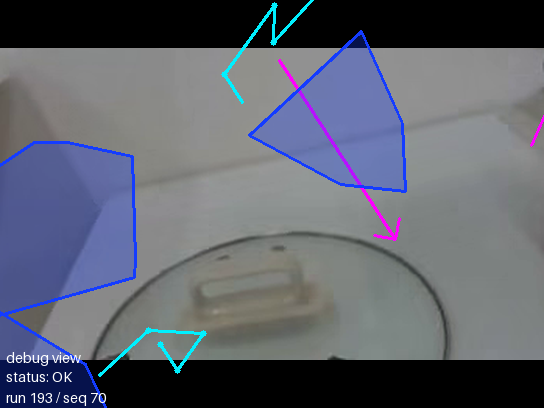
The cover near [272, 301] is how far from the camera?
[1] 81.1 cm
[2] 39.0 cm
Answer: [2] 39.0 cm
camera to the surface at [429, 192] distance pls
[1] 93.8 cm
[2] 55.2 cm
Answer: [2] 55.2 cm
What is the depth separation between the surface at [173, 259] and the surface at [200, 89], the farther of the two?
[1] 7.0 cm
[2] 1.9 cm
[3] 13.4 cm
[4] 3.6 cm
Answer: [3] 13.4 cm
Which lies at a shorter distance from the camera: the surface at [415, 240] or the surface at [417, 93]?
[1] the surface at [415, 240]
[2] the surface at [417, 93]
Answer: [1] the surface at [415, 240]
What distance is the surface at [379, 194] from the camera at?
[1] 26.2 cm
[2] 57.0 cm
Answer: [2] 57.0 cm
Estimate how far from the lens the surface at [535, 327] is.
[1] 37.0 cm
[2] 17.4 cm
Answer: [1] 37.0 cm
